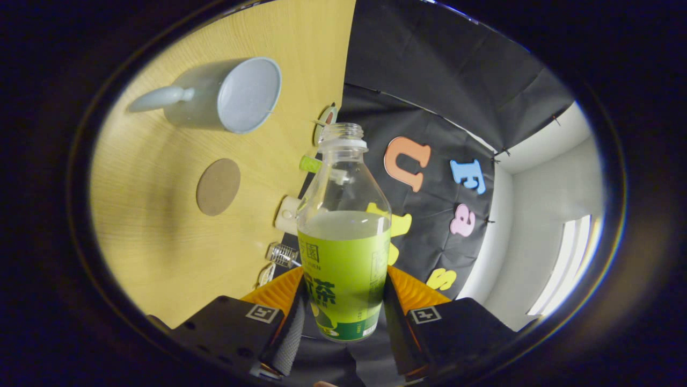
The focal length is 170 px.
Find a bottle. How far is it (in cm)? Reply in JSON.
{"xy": [344, 210], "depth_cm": 9.1}
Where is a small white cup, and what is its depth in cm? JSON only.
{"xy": [223, 95], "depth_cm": 10.6}
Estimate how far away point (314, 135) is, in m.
0.708
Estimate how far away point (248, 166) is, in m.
0.361
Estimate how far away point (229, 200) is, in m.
0.325
